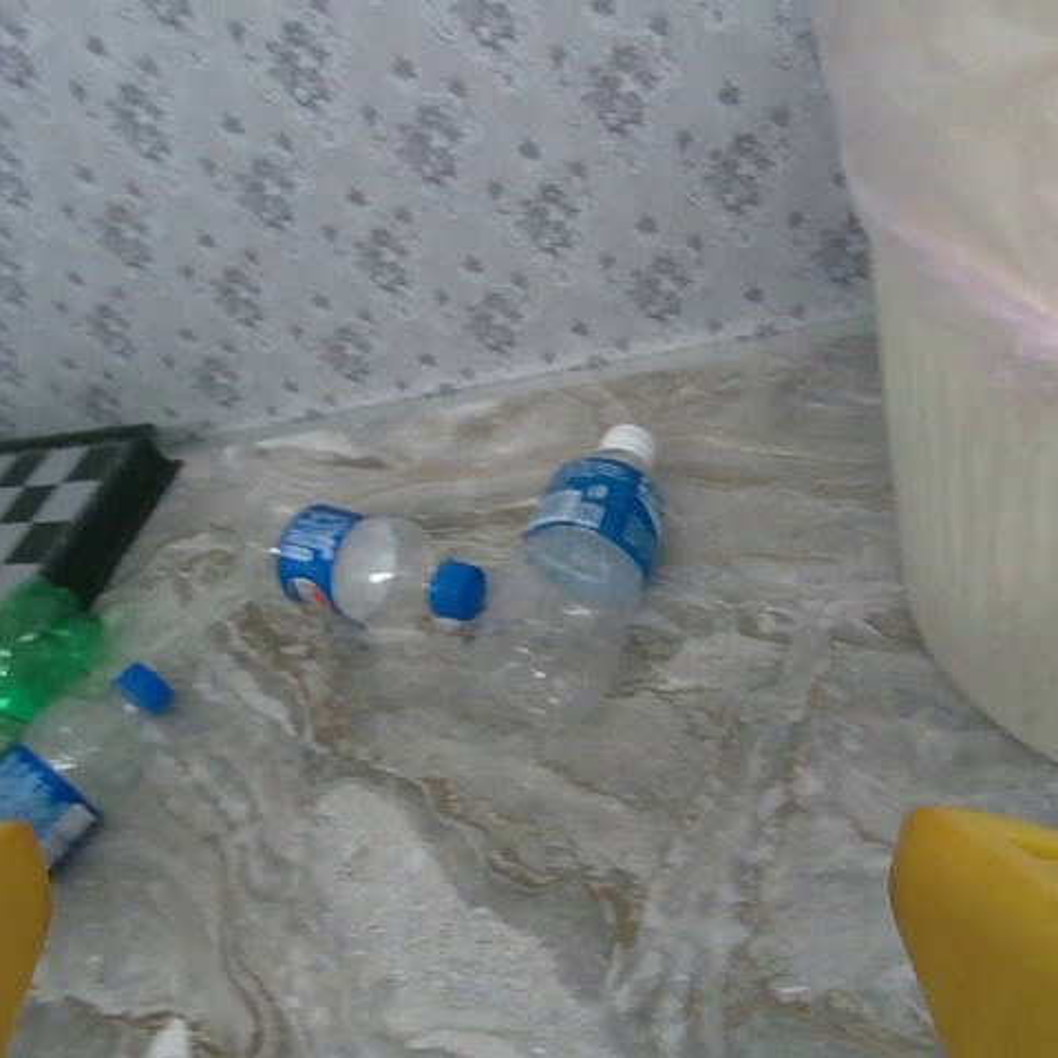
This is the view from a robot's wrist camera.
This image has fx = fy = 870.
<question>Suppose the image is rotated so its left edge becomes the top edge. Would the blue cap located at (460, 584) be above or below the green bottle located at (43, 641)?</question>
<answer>below</answer>
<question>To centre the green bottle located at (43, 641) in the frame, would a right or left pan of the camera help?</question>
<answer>left</answer>
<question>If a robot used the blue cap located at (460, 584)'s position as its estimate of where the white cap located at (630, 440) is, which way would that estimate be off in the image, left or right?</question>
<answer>left</answer>
